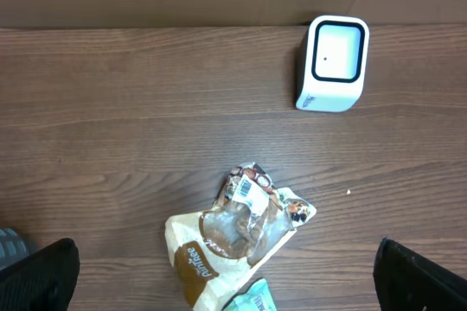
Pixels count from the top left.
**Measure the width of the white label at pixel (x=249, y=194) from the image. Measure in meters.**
0.031 meters.

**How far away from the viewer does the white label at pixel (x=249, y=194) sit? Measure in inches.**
15.1 inches.

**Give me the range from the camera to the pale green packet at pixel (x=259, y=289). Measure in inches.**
15.4 inches.

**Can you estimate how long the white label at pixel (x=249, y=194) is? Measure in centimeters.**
4.9 centimeters.

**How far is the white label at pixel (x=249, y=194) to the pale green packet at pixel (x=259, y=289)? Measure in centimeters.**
13.5 centimeters.

